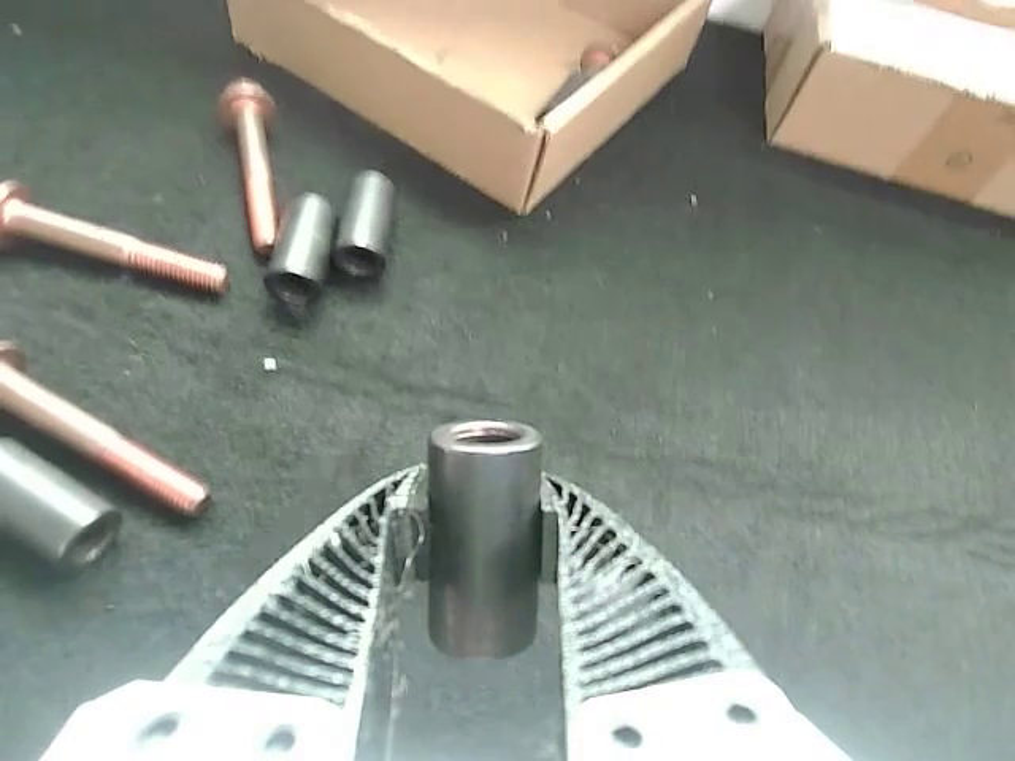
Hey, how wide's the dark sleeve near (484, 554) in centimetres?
Looks like 1.9 cm.
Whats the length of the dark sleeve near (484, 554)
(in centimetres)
I make the dark sleeve near (484, 554) about 3.9 cm.
